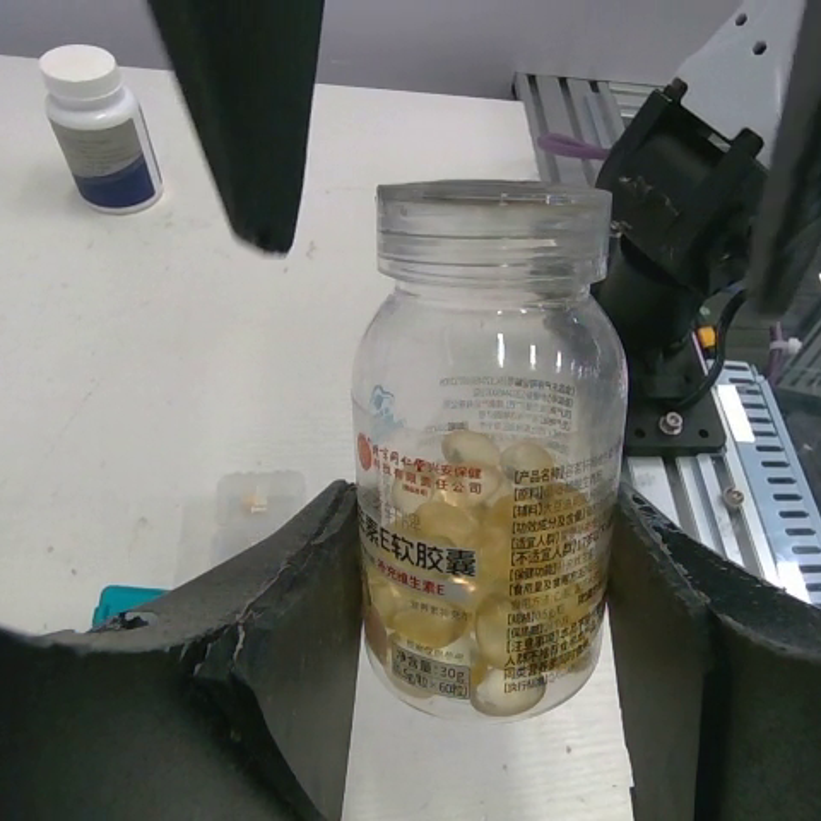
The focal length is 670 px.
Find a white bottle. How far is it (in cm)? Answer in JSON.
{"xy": [96, 115], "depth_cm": 38.4}
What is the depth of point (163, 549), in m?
0.31
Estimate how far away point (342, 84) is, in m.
0.60
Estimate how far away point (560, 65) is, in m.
0.62
